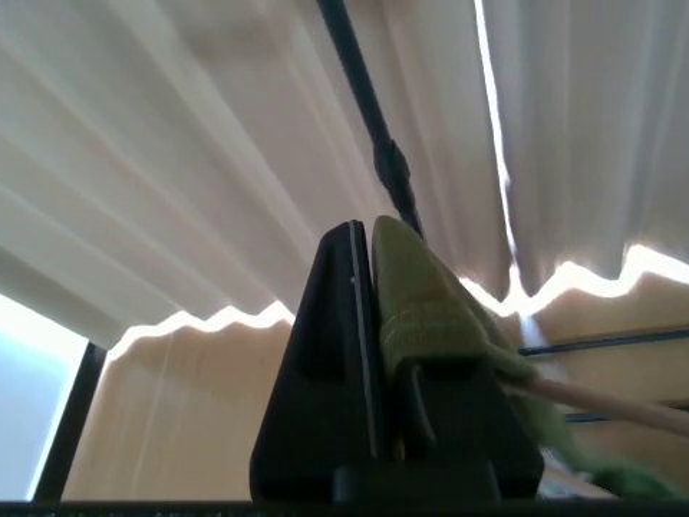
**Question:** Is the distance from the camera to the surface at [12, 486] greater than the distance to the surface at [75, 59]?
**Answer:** Yes.

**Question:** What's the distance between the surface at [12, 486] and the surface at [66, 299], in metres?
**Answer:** Roughly 0.536m.

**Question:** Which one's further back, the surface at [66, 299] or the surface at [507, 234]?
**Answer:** The surface at [66, 299].

